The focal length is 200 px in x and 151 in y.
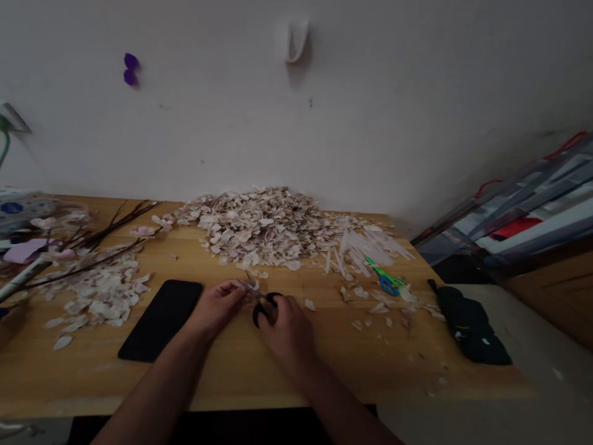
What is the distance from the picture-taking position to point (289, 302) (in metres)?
0.360

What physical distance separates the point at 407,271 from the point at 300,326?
376 millimetres

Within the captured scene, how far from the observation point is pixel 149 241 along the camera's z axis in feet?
1.507

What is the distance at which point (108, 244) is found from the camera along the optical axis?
417 mm

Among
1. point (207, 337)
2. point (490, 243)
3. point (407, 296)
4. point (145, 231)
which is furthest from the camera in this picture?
point (490, 243)

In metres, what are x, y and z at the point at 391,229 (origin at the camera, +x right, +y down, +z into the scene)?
(0.312, 0.029, 0.719)

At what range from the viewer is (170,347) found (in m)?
0.258

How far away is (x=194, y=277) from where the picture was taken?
0.399 meters

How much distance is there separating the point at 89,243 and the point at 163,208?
22.0 cm

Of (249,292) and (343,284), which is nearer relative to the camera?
(249,292)

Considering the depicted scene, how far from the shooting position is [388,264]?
0.573 metres

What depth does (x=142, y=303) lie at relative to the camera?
1.102 feet

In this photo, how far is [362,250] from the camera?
0.590m

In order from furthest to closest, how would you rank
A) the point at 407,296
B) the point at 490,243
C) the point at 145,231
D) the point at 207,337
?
the point at 490,243 > the point at 407,296 > the point at 145,231 > the point at 207,337

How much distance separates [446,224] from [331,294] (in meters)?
0.600

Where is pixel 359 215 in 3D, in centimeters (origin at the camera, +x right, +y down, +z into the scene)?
(21.7, -3.2, 74.2)

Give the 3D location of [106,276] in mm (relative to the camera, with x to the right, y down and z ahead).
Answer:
(-400, 152, 356)

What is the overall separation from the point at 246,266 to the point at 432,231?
70.9 centimetres

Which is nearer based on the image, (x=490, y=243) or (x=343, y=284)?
(x=343, y=284)

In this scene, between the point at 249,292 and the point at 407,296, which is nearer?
the point at 249,292

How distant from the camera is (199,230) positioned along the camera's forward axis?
20.36 inches

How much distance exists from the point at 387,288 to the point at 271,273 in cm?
27.6

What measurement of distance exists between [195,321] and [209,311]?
26mm
